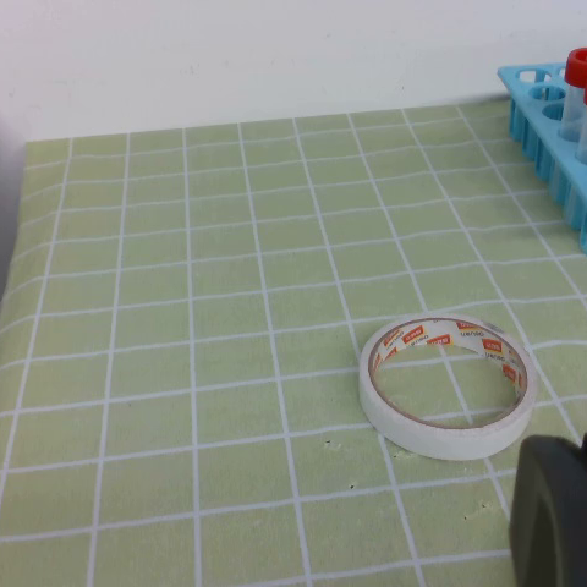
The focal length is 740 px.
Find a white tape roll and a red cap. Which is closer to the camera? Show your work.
White tape roll: pixel (438, 440), depth ≈ 38.8 cm
Red cap: pixel (585, 60), depth ≈ 52.9 cm
Compare the depths: 38.8 < 52.9
Closer: white tape roll
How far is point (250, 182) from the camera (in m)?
0.635
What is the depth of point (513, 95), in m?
0.630
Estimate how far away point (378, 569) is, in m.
0.349
